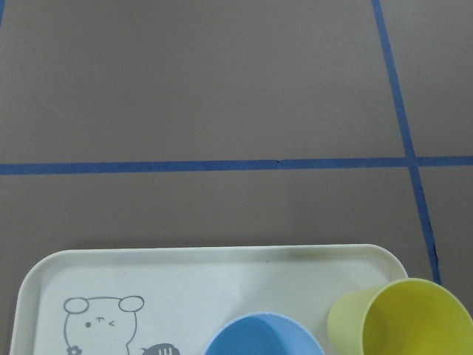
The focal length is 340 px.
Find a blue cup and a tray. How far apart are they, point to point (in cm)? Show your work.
Blue cup: at (256, 333), depth ~ 26.7 cm
Tray: at (188, 291), depth ~ 27.6 cm
Difference across the image ~ 6.2 cm
Depth difference = 27.6 - 26.7 = 0.9 cm
Total distance = sqrt(difference across the image**2 + depth difference**2) = sqrt(6.2**2 + 0.9**2) = 6.3 cm
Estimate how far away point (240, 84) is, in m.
0.338
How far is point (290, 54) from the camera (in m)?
0.354
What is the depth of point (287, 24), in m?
0.365
